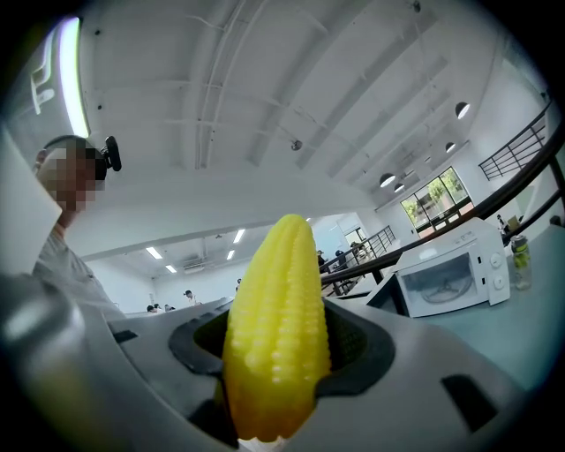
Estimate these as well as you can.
The estimated depth of the point at <367, 282> from the camera is 9.3 ft.
The estimated depth of the point at <352, 285> from the camera is 10.7 ft.
The estimated depth of the point at <232, 155> from the camera is 7.8 ft.
The estimated depth of the point at <397, 186> from the camera is 14.6 ft.
The estimated depth of the point at <354, 154> from the camera is 11.7 ft.
